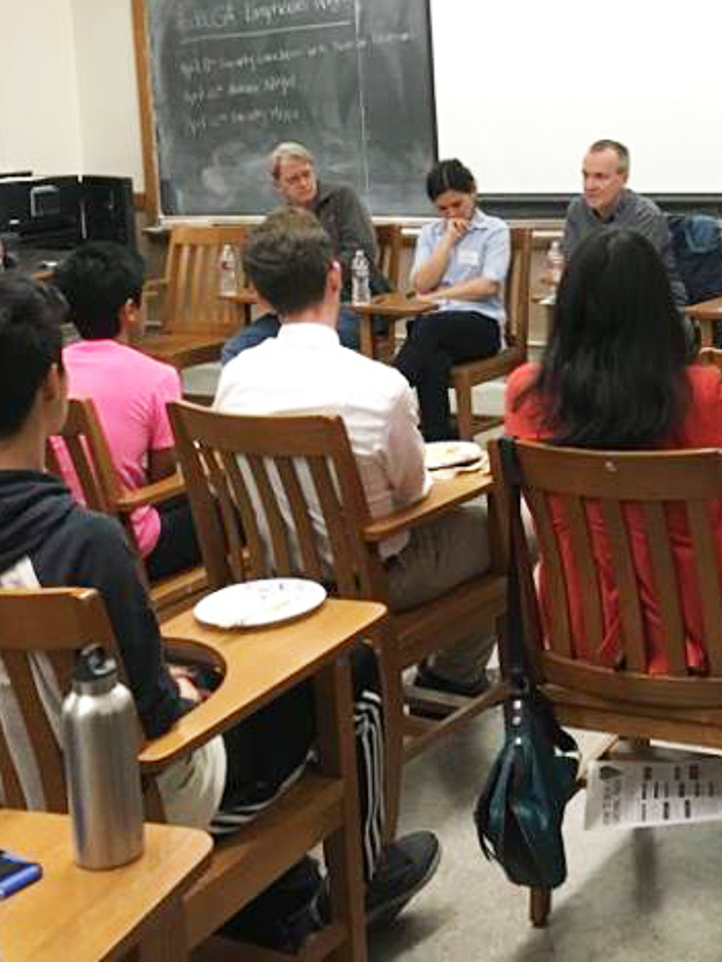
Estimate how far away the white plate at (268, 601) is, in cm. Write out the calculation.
Opposite edges: (193, 615), (326, 593)
True size ≈ 18.7 cm
Size in pixels = √((326 − 193)² + (615 − 593)²) = 135 px
Focal length ≈ 1710 px
Distance = focal length × true size / size in pixels = 1710 × 18.7 / 135 = 236.9 cm
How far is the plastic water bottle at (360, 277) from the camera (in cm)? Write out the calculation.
Opposite edges: (361, 249), (361, 304)
True size ≈ 18.8 cm
Size in pixels = 304 − 249 = 55 px
Distance = focal length × true size / size in pixels = 1710 × 18.8 / 55 = 584.5 cm
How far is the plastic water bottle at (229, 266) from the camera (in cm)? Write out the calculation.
Opposite edges: (229, 244), (229, 296)
True size ≈ 18.5 cm
Size in pixels = 296 − 244 = 52 px
Distance = focal length × true size / size in pixels = 1710 × 18.5 / 52 = 608.4 cm
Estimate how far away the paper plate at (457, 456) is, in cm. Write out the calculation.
Opposite edges: (424, 457), (484, 453)
True size ≈ 11.8 cm
Size in pixels = √((484 − 424)² + (457 − 453)²) = 60 px
Distance = focal length × true size / size in pixels = 1710 × 11.8 / 60 = 336.3 cm
